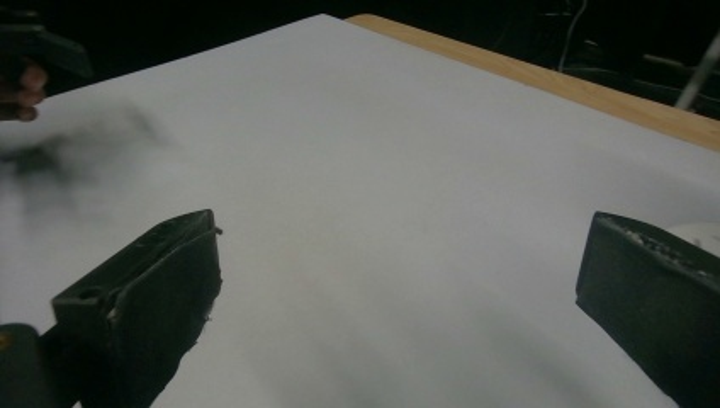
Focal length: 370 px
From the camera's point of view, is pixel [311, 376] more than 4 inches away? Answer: yes
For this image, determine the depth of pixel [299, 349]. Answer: roughly 21.0 centimeters
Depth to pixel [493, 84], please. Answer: roughly 42.4 centimeters
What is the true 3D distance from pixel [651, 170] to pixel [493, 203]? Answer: roughly 14.0 centimeters
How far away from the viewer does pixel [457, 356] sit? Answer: roughly 20.2 centimeters
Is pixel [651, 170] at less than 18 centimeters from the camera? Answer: no
